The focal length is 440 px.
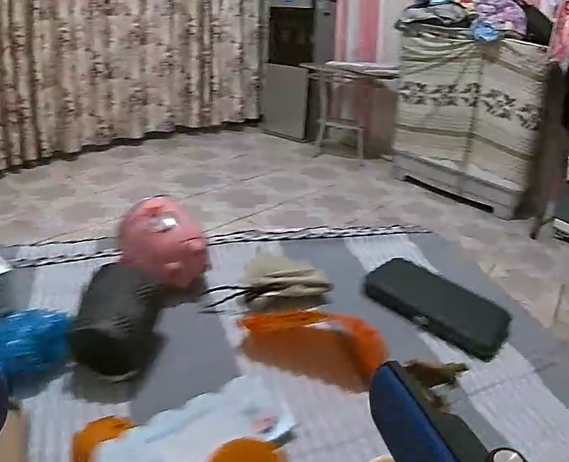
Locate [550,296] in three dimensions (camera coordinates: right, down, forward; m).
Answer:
(1.004, 0.224, 1.424)

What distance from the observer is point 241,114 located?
3.054 metres

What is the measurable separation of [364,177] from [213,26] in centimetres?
136.0

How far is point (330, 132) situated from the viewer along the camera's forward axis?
2.830 metres

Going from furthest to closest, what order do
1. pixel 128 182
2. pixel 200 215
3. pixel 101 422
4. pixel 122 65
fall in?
pixel 122 65, pixel 128 182, pixel 200 215, pixel 101 422

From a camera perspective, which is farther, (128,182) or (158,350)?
(128,182)

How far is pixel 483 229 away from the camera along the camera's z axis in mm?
1892

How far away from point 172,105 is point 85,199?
1.126 m

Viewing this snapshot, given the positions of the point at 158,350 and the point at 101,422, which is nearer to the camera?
the point at 101,422

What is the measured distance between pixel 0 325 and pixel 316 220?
1.558 metres

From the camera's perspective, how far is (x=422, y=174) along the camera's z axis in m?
2.264

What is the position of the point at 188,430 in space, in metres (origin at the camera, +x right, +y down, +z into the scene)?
(-0.054, 0.122, 0.247)

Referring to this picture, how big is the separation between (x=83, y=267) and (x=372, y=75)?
88.03 inches

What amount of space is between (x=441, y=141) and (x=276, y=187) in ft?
2.881

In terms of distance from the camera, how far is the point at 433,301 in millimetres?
418

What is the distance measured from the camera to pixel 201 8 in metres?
2.526

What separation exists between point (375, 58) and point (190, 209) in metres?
1.717

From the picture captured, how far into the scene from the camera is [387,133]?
2626 mm

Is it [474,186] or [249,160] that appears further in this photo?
[249,160]

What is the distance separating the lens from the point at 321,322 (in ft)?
1.265

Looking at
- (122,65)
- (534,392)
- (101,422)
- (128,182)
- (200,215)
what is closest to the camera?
(101,422)

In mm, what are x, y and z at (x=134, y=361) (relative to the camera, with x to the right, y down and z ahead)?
(-103, 92, 289)

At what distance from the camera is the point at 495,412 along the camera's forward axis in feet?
1.006
